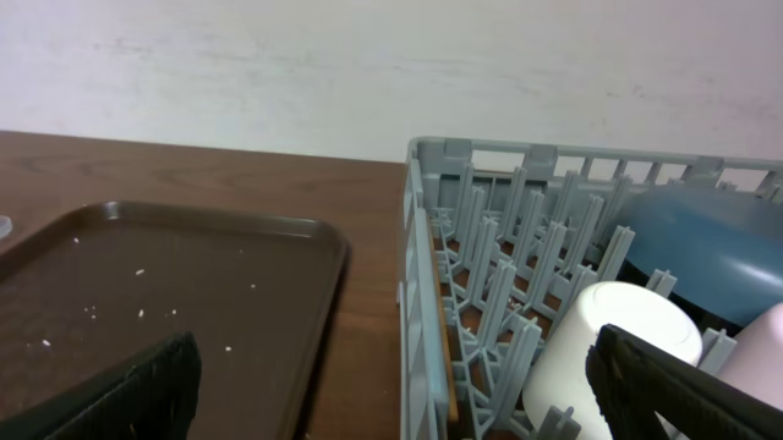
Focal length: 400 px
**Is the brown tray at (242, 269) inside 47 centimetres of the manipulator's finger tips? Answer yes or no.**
Yes.

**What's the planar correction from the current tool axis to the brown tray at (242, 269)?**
Left 13.8 centimetres and down 12.7 centimetres.

